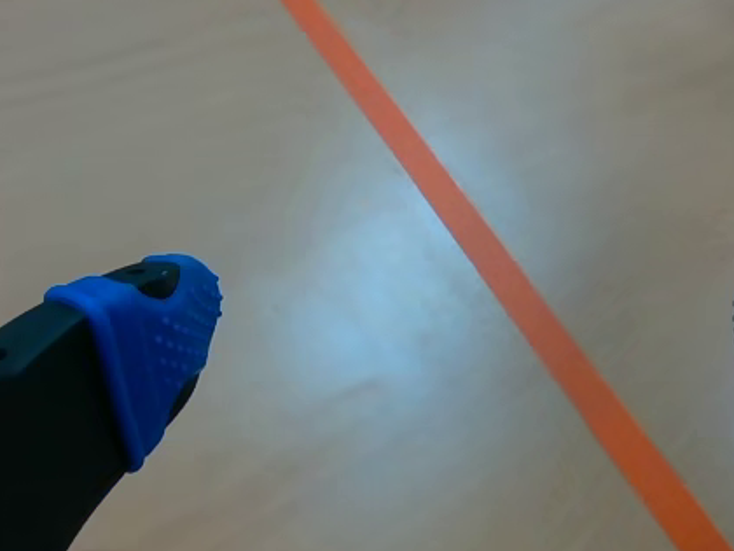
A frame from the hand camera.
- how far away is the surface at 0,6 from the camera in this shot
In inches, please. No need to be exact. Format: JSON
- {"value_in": 16}
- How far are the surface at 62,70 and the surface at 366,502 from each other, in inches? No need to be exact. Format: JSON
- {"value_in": 11}
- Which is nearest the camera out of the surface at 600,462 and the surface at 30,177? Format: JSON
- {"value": "surface at 600,462"}
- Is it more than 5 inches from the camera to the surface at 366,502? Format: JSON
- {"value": true}
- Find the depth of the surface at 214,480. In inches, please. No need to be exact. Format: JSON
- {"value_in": 11}
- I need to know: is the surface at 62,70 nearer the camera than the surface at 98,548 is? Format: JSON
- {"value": false}
